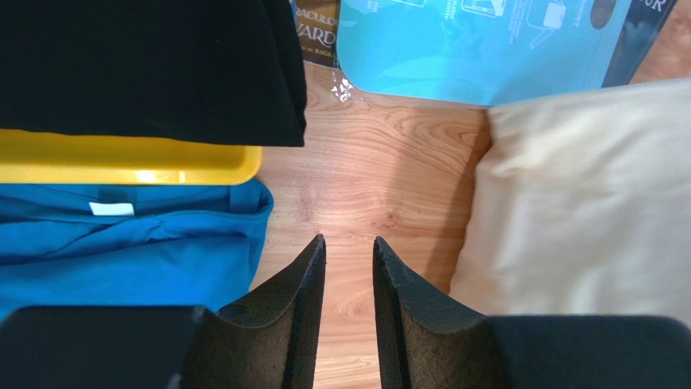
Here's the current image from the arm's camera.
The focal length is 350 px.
- jaw tip to the yellow bin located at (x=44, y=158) distance: 18.1 cm
- sideways offset of the blue cloth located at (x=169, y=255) from fingertips: left: 14.1 cm
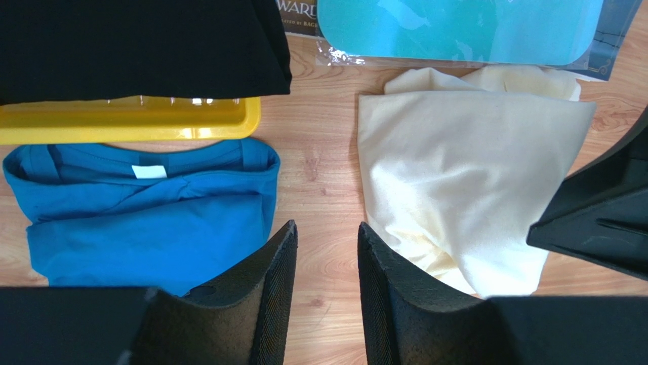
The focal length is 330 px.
- jaw tip to the book located at (x=295, y=19) distance: 21.2 cm
- sideways offset of the yellow bin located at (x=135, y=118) from fingertips: left: 14.7 cm
